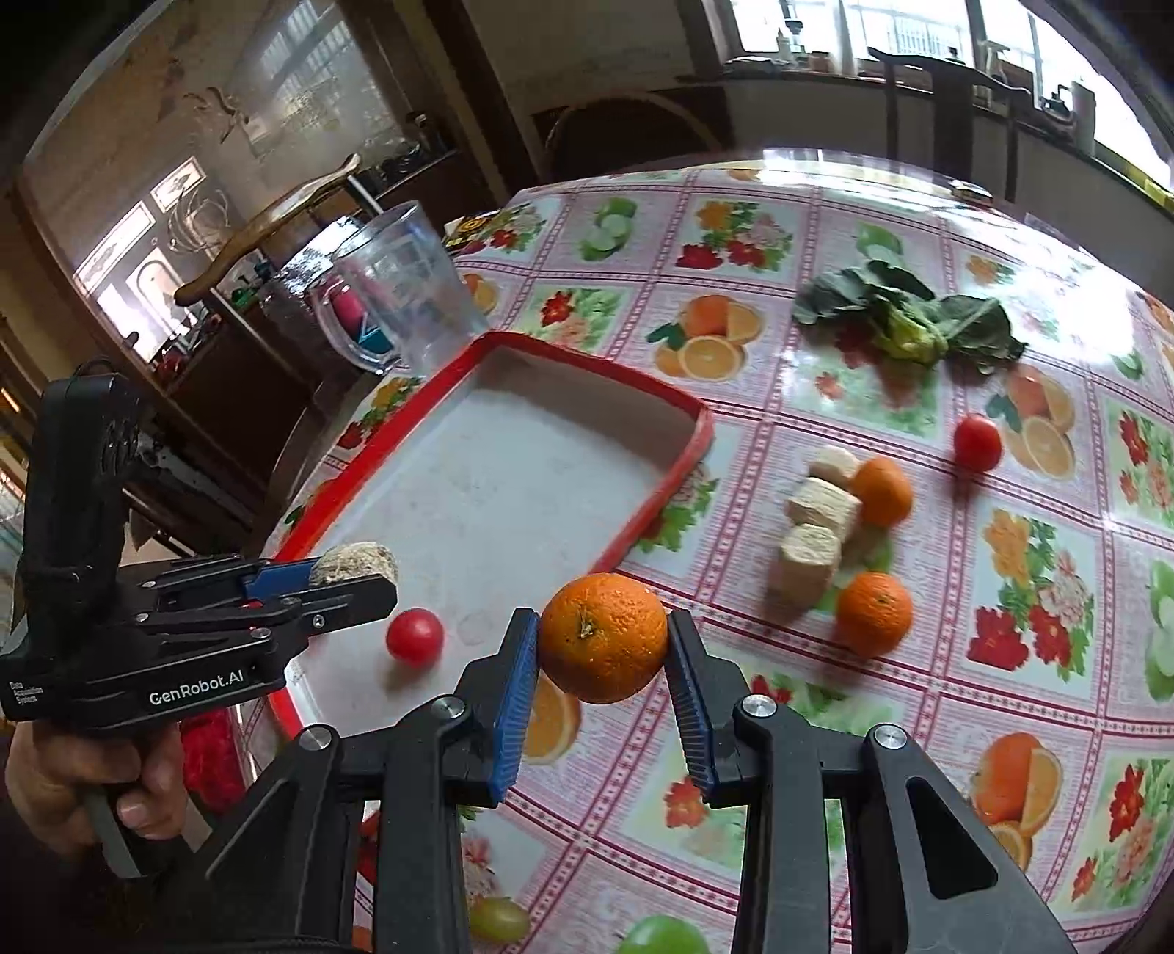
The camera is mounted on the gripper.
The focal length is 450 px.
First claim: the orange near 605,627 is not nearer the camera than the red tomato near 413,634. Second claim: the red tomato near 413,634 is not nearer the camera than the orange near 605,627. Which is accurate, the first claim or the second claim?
The second claim
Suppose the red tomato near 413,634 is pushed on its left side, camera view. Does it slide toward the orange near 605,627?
Yes
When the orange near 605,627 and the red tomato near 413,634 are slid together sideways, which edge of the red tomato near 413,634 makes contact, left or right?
Right
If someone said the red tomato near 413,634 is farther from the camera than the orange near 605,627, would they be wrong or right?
Right
